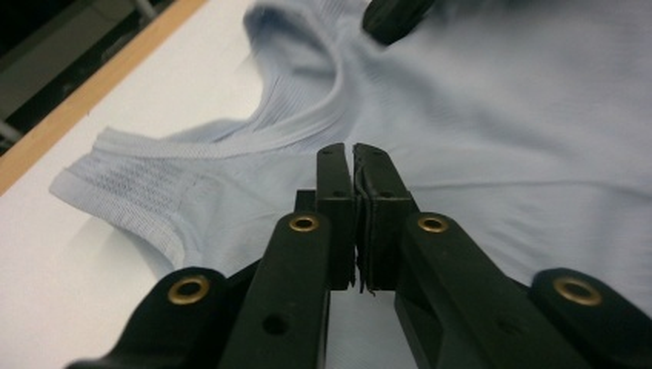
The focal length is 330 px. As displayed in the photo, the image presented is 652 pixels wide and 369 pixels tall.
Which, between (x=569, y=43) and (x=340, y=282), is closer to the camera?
(x=340, y=282)

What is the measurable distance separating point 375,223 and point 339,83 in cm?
12.7

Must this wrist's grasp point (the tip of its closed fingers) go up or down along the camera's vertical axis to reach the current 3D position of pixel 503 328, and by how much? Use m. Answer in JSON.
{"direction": "down", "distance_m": 0.019}

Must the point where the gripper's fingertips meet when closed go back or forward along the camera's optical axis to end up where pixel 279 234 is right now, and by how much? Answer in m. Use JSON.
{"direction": "back", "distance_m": 0.040}

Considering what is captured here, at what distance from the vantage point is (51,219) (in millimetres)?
230

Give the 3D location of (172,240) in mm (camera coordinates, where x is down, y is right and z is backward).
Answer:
(29, -78, -169)

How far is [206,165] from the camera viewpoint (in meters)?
0.18

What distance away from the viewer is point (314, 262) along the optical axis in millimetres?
63

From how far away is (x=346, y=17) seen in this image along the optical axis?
0.23 m

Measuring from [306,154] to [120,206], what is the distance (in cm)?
10.1

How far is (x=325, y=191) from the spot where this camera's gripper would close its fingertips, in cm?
2.9

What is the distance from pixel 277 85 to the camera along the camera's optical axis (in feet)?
0.81

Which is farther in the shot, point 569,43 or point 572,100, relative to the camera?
point 569,43

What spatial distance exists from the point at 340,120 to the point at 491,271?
0.13 m

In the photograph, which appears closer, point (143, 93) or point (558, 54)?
point (558, 54)

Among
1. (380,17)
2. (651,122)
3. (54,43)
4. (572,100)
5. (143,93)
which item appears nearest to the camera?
(651,122)

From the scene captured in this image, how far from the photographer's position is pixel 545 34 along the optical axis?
0.17 m

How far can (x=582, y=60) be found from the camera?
157 millimetres

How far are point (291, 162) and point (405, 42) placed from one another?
97 millimetres

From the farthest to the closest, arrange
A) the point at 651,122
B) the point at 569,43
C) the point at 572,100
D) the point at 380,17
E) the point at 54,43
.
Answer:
1. the point at 54,43
2. the point at 380,17
3. the point at 569,43
4. the point at 572,100
5. the point at 651,122

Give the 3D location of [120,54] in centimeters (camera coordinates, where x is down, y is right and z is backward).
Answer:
(-15.2, -24.0, -38.8)

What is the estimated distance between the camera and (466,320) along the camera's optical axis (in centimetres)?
4.9

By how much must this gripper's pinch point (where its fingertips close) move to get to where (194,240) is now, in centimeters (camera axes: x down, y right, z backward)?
(2.6, -7.6, -5.5)

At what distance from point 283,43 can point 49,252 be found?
21.1cm

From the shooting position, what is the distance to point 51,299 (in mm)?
192

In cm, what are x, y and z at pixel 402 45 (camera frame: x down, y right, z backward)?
(-8.0, 4.4, -19.2)

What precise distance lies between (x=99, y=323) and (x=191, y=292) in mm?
160
